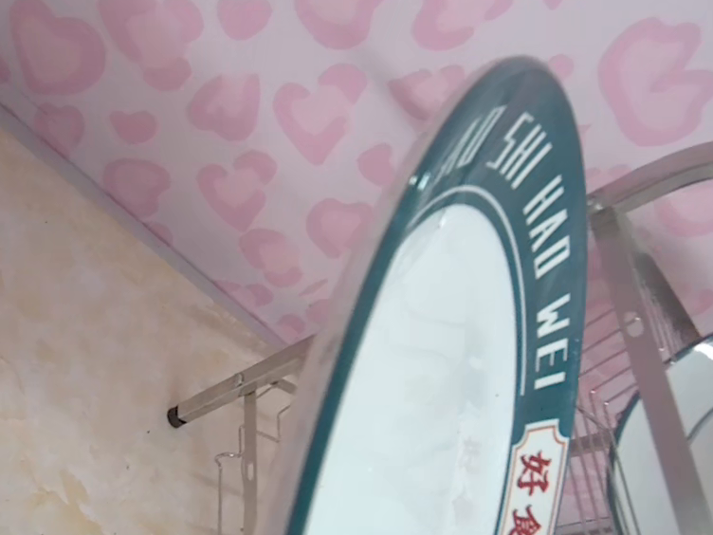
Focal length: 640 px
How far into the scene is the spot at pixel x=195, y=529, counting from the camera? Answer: 46.0 centimetres, roughly.
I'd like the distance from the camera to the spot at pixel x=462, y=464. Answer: About 20.0 centimetres.
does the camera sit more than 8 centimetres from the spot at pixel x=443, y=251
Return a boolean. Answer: true
